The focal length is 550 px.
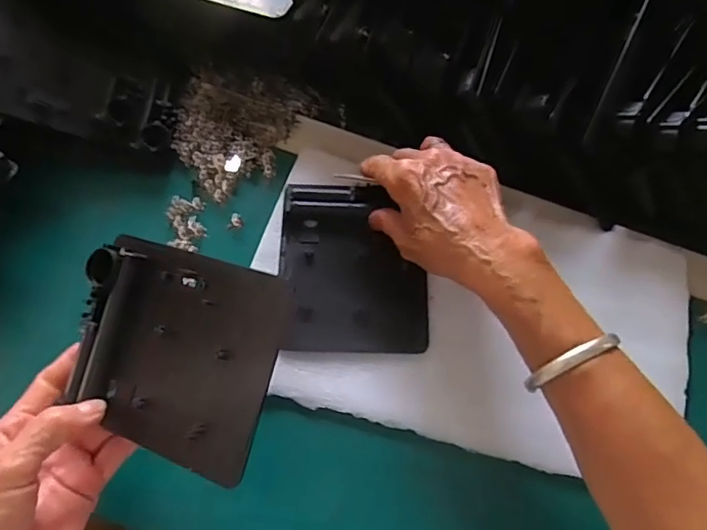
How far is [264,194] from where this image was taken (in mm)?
450

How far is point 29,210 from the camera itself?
0.415 m

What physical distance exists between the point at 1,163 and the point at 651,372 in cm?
49.0

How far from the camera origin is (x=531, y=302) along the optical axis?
0.306m

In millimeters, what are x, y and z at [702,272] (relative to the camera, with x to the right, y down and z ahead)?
(273, 6, 432)

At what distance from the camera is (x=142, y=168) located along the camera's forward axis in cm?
44.4

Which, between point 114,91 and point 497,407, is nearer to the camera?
point 497,407

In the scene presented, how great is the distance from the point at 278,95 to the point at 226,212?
12.1 centimetres

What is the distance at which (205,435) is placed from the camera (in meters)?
0.290

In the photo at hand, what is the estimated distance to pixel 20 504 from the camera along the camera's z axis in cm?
27.2

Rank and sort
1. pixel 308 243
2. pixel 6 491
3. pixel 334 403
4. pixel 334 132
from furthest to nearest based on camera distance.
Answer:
pixel 334 132 > pixel 308 243 > pixel 334 403 > pixel 6 491

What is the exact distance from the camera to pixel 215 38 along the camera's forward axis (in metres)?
0.500

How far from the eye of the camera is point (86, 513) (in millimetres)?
310

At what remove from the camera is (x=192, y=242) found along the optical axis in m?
0.433

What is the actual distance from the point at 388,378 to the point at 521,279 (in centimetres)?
12.7

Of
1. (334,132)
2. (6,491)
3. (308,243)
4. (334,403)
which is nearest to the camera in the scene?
(6,491)

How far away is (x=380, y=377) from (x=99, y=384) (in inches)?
7.16

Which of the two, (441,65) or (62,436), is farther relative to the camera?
(441,65)

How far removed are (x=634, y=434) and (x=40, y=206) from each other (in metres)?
0.424

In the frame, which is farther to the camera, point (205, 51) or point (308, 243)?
point (205, 51)

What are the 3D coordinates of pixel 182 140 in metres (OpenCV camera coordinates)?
(-0.142, -0.103, 0.456)

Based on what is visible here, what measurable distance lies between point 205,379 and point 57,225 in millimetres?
215

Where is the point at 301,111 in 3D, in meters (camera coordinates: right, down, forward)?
(-0.046, -0.135, 0.483)
